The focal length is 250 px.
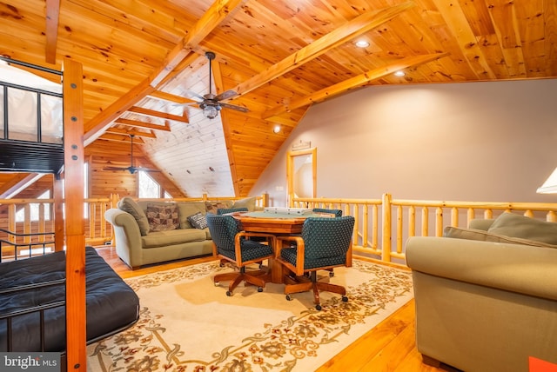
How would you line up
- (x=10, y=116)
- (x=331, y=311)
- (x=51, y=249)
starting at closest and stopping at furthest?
1. (x=10, y=116)
2. (x=331, y=311)
3. (x=51, y=249)

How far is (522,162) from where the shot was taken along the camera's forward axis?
3.41 m

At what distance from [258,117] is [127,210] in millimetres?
3123

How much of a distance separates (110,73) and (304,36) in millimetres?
2932

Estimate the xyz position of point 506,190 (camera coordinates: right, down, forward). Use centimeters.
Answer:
(321, 7, 351)

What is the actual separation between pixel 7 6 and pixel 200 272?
3604 millimetres

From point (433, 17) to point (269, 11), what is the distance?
1.63 m

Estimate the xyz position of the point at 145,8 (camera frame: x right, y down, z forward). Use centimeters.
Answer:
(-154, -206, 290)

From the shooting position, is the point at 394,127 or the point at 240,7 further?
the point at 394,127

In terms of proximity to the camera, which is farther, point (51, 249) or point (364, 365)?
point (51, 249)

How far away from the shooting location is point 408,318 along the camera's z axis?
2.06 m

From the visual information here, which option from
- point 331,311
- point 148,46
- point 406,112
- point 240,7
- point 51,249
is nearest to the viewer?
point 331,311

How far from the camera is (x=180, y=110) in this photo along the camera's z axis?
17.9 feet

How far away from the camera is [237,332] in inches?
72.3

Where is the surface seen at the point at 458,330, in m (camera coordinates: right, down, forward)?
(0.97, 0.78, 1.35)

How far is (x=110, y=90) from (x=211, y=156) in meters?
2.60

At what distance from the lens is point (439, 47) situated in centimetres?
287

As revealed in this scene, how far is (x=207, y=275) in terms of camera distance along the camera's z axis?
3094 millimetres

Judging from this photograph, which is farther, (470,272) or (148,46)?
(148,46)

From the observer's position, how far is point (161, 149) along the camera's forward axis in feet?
24.8

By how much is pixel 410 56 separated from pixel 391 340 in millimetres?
3312

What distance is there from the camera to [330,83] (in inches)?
186

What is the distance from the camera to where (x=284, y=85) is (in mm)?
4719
